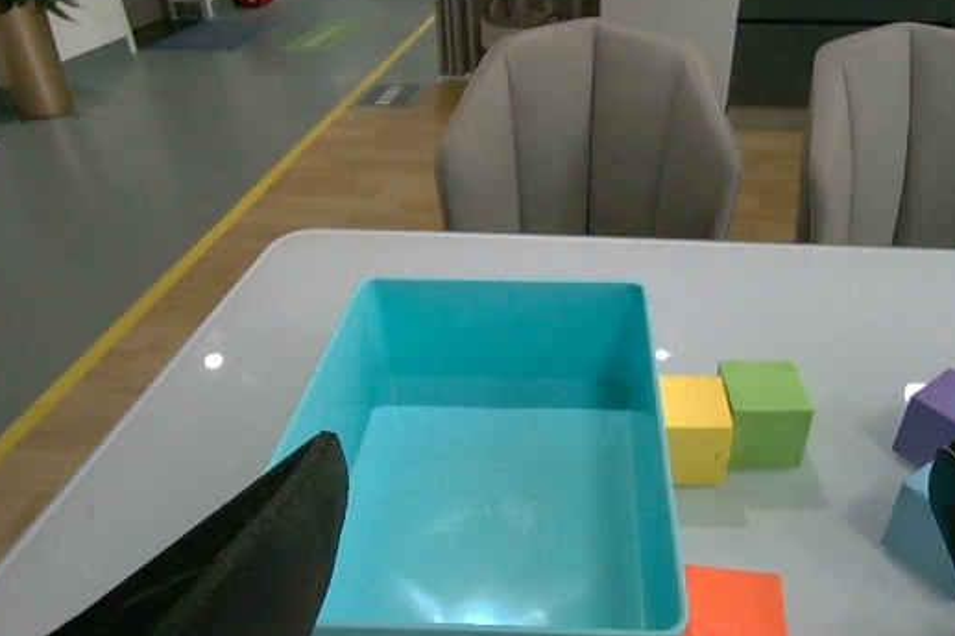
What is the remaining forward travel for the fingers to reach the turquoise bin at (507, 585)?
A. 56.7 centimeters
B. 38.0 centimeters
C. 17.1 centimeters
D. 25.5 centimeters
D.
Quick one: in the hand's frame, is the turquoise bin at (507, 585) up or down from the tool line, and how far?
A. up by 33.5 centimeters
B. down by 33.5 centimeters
B.
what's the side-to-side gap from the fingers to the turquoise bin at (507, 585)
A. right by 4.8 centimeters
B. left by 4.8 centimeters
B.
